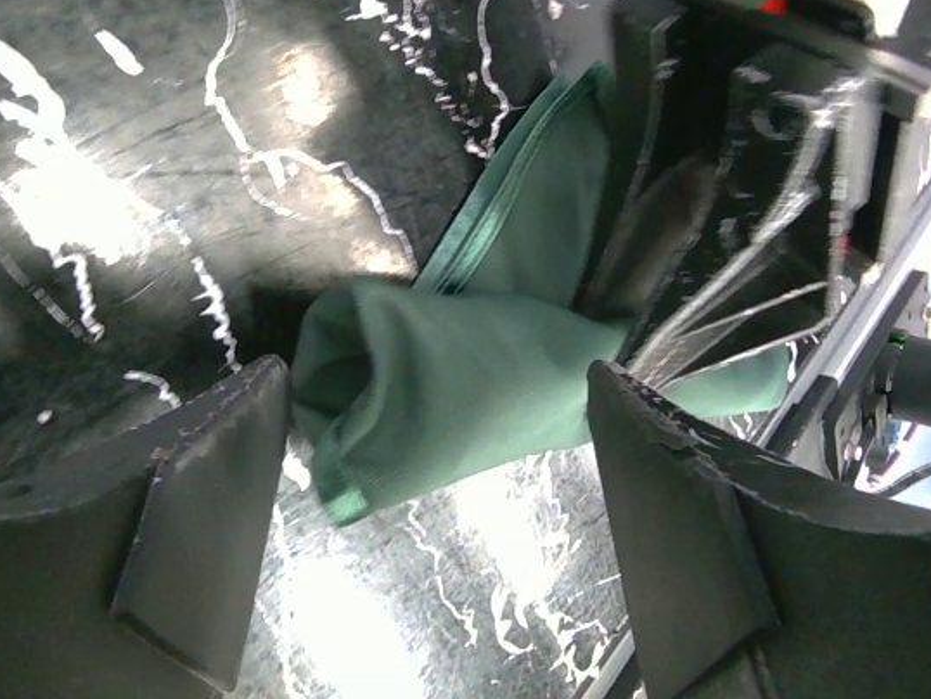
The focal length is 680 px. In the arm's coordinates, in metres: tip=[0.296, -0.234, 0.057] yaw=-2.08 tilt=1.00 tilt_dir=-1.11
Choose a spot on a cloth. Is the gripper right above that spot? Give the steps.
Cloth: at (436, 379)
Going straight down, the gripper lands at: (384, 361)
Error right in the image ≈ 0.010 m
Error up in the image ≈ -0.004 m
Image right, in the arm's axes = (cos(yaw), sin(yaw)) = (cos(-2.08), sin(-2.08)) = (-0.487, -0.873)
Image up, in the arm's axes = (-sin(yaw), cos(yaw)) = (0.873, -0.487)
Move = error right · image right + error up · image up = 0.010 · (-0.487, -0.873) + (-0.004) · (0.873, -0.487) = (-0.008, -0.007) m
Target = tip + move = (0.296, -0.234) + (-0.008, -0.007) = (0.288, -0.241) m
Length of the move = √((-0.008)² + (-0.007)²) = 0.011 m
Lined up (within 0.02 m)? 0.011 < 0.02, so yes
